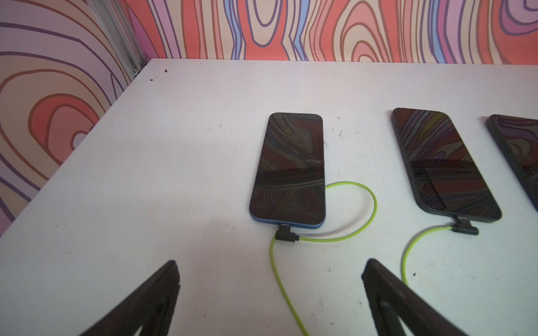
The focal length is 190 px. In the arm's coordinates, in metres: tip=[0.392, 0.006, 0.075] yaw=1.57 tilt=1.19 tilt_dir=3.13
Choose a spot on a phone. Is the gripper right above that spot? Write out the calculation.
Phone: at (288, 191)
Spot straight below the gripper: (268, 294)
Gap right in the picture ≈ 0.021 m
Gap up in the picture ≈ 0.080 m
Picture right, in the arm's axes = (cos(yaw), sin(yaw)) = (cos(1.57), sin(1.57)) = (0.001, 1.000)
Picture up, in the arm's axes = (-sin(yaw), cos(yaw)) = (-1.000, 0.001)
Move = gap right × picture right + gap up × picture up = 0.021 × (0.001, 1.000) + 0.080 × (-1.000, 0.001) = (-0.080, 0.021) m
Goal = tip + move = (0.392, 0.006) + (-0.080, 0.021) = (0.312, 0.027) m
Length of the move = √((-0.080)² + 0.021²) = 0.083 m
Lined up (within 0.02 m)? 0.083 ≥ 0.02, so no
